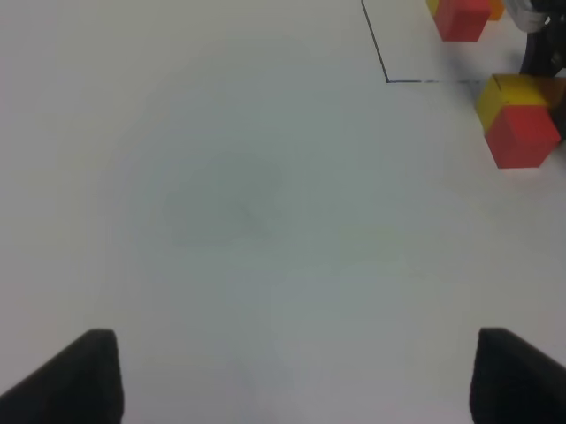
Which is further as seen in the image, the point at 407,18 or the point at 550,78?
the point at 407,18

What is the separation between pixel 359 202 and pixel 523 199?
0.141 meters

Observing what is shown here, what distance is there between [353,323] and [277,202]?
11.4cm

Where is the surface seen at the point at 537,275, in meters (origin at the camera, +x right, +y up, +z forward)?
(0.191, -0.046, 0.414)

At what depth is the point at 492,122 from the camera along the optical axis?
483 mm

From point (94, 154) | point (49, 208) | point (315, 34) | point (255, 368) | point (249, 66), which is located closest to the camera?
point (255, 368)

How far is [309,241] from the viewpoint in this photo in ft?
1.348

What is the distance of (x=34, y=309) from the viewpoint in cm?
35.9

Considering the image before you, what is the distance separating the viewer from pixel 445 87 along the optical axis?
52.7 centimetres

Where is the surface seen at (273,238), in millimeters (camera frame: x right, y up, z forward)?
(-11, -17, 409)

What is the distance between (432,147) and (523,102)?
84 millimetres

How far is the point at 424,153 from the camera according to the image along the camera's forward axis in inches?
18.71

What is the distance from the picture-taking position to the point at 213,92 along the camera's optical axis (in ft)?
1.609

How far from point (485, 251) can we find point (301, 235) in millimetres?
145

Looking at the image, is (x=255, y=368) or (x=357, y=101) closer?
(x=255, y=368)

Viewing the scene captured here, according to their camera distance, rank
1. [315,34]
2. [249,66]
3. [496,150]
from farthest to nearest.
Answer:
1. [315,34]
2. [249,66]
3. [496,150]

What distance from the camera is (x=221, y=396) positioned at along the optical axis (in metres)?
0.339

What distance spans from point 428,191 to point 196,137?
20.1 cm

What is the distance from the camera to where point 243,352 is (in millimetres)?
356

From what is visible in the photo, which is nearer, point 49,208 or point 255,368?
point 255,368

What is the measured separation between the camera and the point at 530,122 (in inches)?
17.87

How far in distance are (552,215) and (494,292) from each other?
99mm

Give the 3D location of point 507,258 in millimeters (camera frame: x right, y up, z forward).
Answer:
(171, -33, 421)
